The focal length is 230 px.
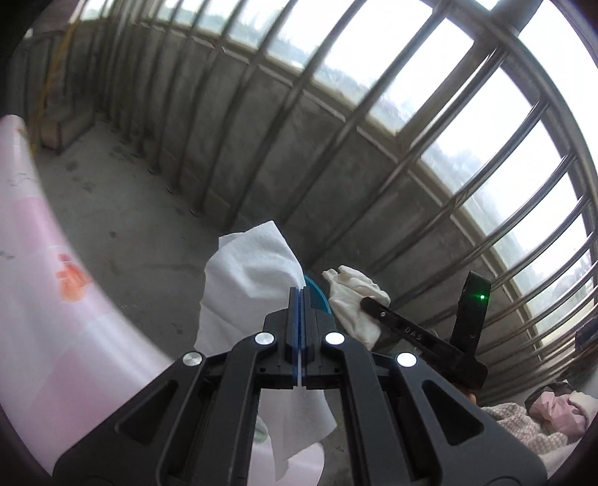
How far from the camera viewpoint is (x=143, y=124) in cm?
73.2

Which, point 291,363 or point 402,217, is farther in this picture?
point 402,217

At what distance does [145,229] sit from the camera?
65.7cm

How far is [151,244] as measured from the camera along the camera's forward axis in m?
0.64

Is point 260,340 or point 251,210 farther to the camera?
point 251,210

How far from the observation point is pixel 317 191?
725 millimetres

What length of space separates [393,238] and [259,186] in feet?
1.61

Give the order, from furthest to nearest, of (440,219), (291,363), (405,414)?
(440,219)
(291,363)
(405,414)

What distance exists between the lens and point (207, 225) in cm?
80.9

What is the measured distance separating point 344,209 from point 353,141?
22.1 cm

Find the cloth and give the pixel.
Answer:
[353, 299]

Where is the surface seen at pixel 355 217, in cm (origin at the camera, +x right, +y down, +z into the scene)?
(14.4, -5.6, 58.2)

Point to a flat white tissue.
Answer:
[249, 284]

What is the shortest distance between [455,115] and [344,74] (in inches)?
11.67

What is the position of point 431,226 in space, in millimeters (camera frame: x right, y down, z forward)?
(333, -31, 510)

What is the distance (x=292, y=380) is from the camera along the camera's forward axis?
0.06 metres

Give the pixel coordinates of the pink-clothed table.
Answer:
(45, 306)

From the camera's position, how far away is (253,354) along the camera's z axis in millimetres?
65

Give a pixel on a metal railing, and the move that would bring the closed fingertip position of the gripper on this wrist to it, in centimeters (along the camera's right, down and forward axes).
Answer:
(410,157), offset (24.8, -21.8, 31.8)

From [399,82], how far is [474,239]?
1.715ft

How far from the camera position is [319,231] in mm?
805

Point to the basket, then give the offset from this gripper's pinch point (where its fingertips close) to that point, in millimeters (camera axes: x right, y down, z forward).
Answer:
(318, 295), offset (50, 116, 472)
